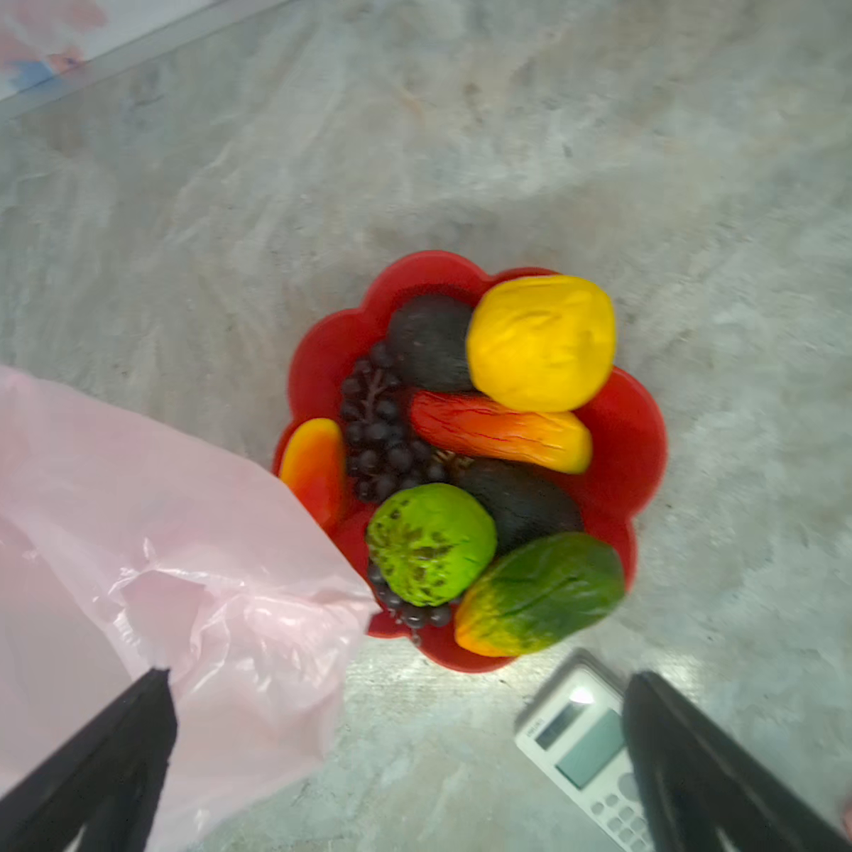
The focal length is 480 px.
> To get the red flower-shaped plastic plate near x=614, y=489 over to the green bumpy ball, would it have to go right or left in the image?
left
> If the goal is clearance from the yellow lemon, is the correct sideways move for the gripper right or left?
left
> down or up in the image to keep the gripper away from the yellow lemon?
down
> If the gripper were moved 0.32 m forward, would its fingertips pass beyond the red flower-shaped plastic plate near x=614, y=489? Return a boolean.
true
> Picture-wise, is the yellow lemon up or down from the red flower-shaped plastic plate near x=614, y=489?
up
